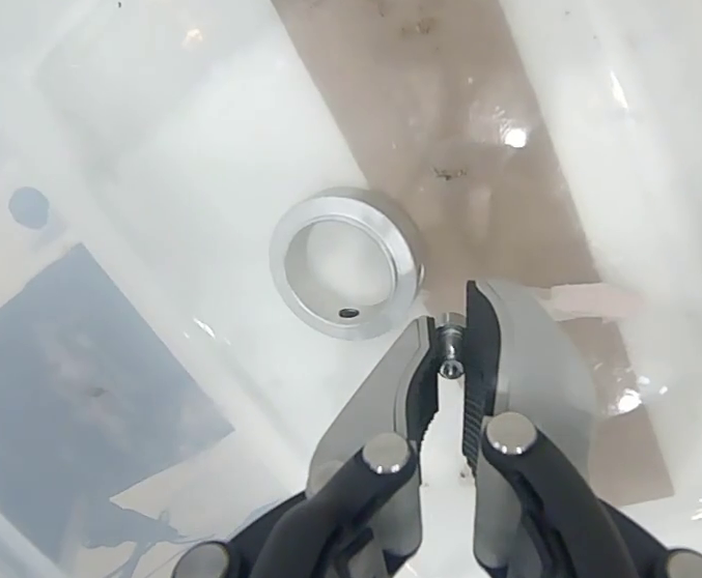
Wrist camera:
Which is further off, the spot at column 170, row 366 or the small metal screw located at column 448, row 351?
the spot at column 170, row 366
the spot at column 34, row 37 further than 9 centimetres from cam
yes
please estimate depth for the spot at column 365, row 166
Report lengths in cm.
16.4 centimetres
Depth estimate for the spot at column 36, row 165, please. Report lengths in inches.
7.9 inches
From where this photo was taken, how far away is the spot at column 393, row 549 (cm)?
8.5 centimetres
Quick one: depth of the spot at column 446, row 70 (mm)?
146 millimetres
